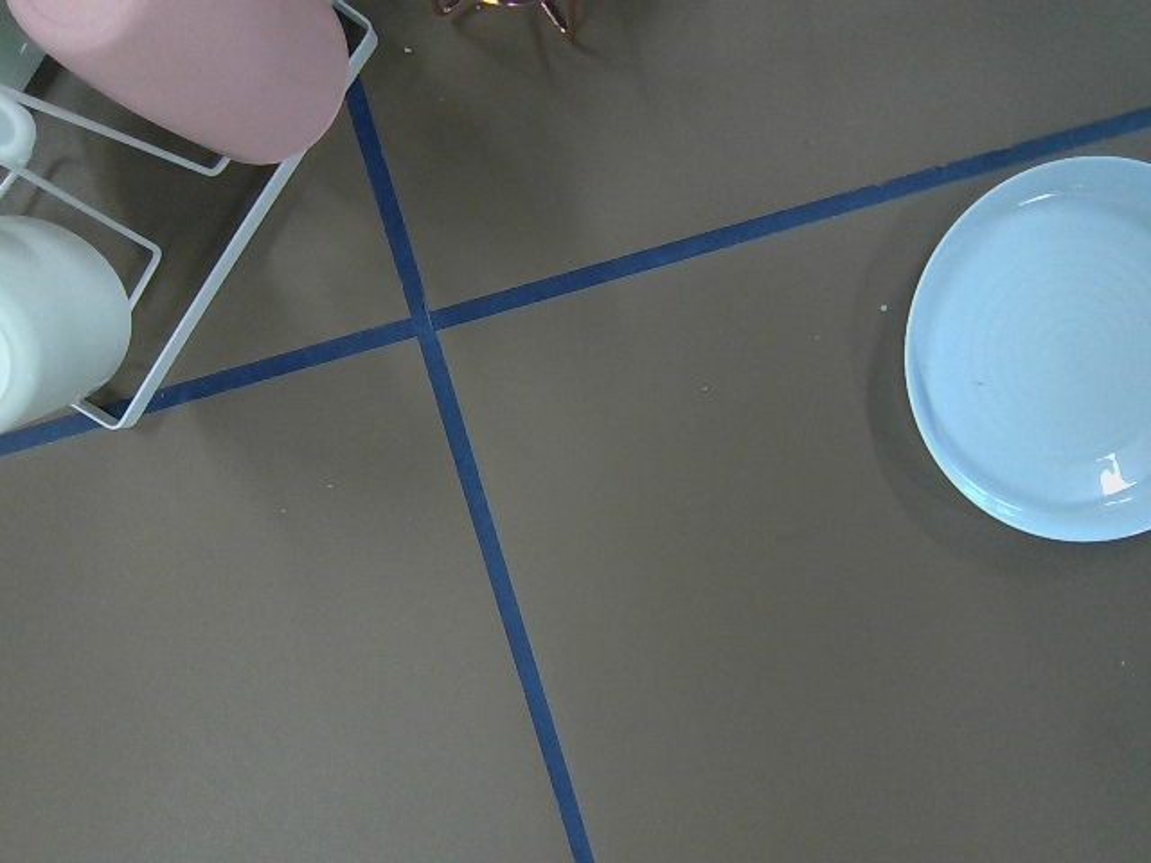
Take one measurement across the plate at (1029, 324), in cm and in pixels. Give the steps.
True size ~ 17.6 cm
Edges: (1027, 171), (1027, 531)
Size in pixels = 531 - 171 = 360 px
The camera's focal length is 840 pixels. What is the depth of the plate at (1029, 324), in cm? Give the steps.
Depth = focal length * true size / size in pixels = 840 * 17.6 / 360 = 41.1 cm
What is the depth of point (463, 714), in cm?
42.3
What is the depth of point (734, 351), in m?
0.415
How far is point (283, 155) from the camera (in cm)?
33.5
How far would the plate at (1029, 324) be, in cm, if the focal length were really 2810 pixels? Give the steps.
Depth = focal length * true size / size in pixels = 2810 * 17.6 / 360 = 137.4 cm
